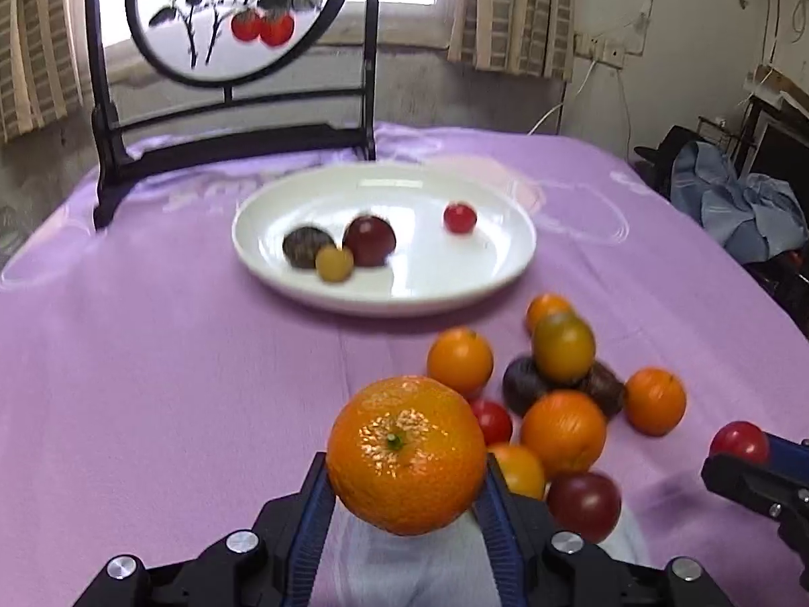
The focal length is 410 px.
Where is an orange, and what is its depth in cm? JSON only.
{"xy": [407, 455], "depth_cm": 9.5}
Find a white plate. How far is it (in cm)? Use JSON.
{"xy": [437, 270], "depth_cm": 32.1}
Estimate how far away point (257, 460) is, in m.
0.203
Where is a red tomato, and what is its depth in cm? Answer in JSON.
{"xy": [496, 422], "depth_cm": 19.9}
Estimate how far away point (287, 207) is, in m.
0.366
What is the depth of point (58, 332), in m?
0.250
